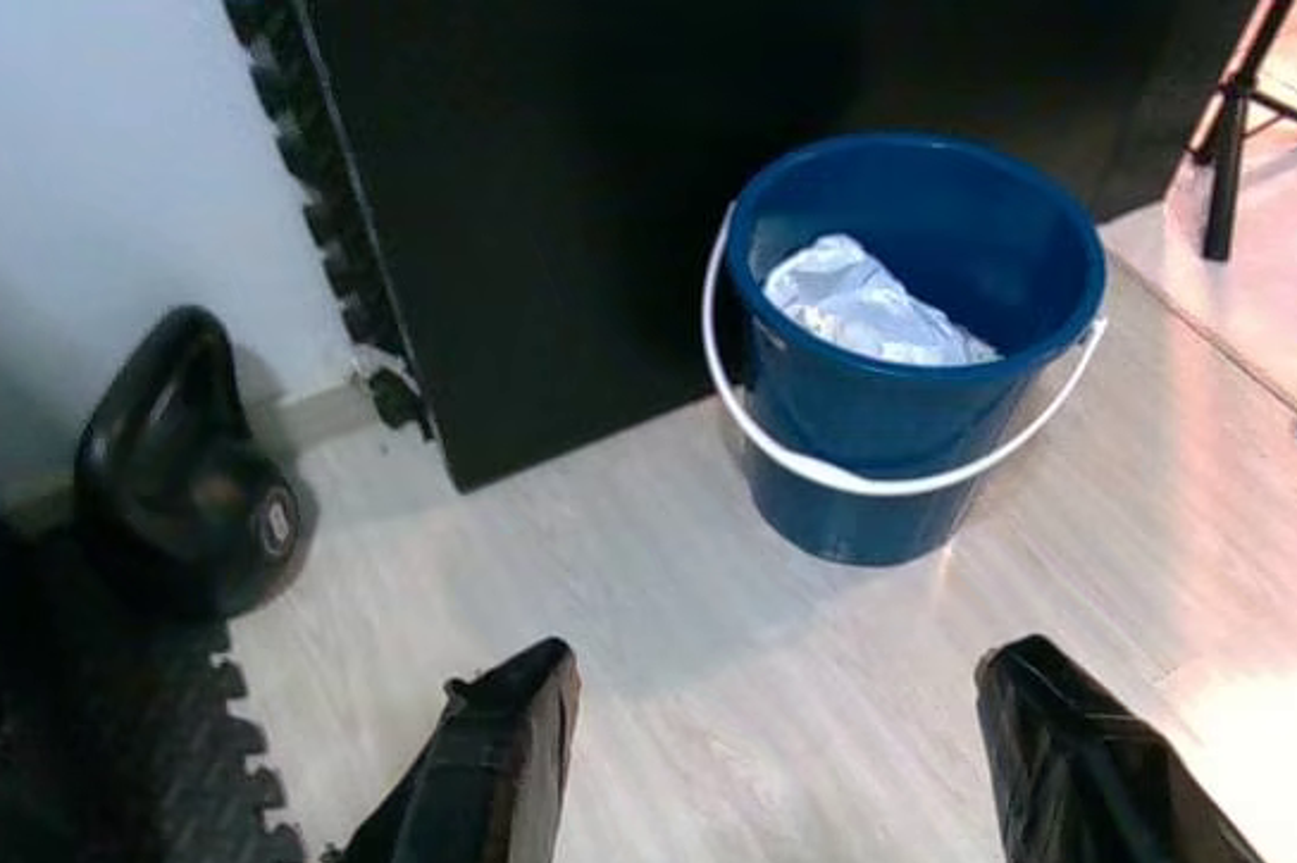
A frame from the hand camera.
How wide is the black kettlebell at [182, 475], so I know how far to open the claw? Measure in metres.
about 0.154 metres
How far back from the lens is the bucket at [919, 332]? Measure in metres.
about 0.858 metres
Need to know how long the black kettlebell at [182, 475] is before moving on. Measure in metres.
about 0.221 metres
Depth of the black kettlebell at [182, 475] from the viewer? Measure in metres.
about 0.773 metres
